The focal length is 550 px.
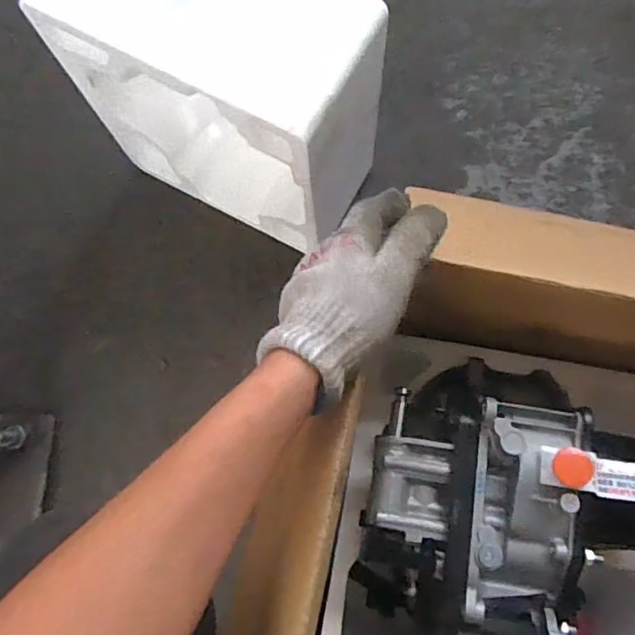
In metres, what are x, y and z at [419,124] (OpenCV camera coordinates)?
(0.138, -0.261, 0.728)

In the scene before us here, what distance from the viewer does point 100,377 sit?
694 mm

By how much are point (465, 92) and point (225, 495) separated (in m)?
0.643

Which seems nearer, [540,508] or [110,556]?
[110,556]

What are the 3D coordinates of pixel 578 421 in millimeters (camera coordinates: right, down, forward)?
(181, 72, 378)

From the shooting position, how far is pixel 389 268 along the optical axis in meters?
0.321

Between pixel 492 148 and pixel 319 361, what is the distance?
0.523m

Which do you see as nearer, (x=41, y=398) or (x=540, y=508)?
(x=540, y=508)

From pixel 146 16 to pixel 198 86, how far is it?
0.085 m

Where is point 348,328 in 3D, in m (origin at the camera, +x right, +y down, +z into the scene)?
(0.018, 0.006, 0.312)

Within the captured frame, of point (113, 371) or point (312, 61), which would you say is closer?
point (312, 61)

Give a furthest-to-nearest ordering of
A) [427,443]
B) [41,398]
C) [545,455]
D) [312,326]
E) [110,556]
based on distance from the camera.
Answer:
[41,398]
[427,443]
[545,455]
[312,326]
[110,556]

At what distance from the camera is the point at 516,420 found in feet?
1.267

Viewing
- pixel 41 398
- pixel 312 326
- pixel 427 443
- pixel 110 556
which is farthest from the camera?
pixel 41 398

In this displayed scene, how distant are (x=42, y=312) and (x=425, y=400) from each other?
49.6cm

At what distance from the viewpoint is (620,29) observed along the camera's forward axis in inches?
29.84

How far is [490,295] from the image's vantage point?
0.435m

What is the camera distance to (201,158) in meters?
0.637

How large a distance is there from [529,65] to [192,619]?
74.2 cm

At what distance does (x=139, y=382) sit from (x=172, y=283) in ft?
0.419

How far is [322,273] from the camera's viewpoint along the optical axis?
0.328 metres

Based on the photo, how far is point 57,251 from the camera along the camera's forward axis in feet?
2.376

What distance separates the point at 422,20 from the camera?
0.754 m
